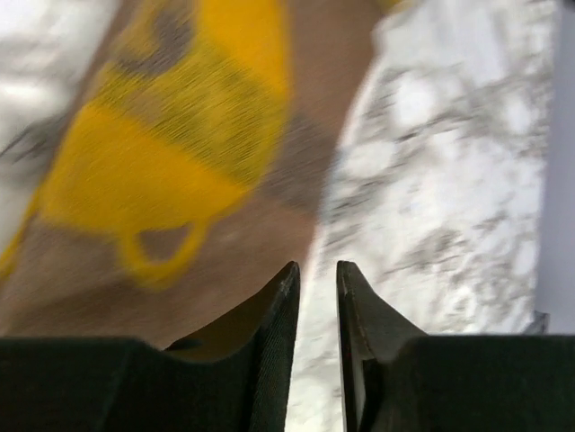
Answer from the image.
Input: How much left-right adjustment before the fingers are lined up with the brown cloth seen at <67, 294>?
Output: left 8.6 cm
